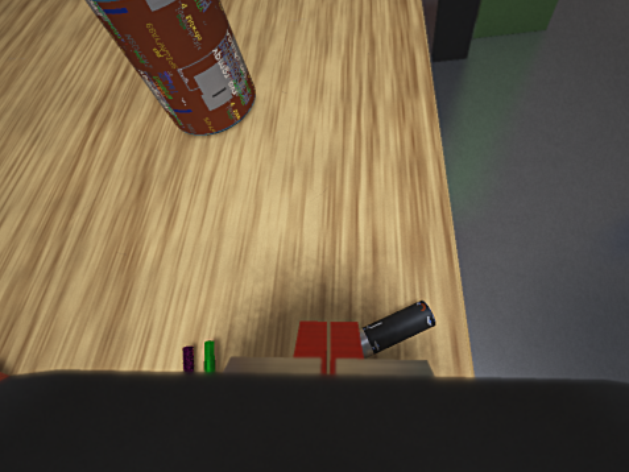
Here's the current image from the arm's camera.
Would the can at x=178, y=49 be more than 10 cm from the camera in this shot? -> Yes.
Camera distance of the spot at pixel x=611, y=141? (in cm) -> About 110.6 cm.
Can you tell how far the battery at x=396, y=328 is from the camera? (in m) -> I'd say 0.169 m.
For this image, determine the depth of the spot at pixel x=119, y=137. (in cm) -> Maybe 29.8 cm.
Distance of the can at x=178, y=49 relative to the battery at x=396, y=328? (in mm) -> About 209 mm.
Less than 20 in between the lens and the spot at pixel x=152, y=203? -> Yes.
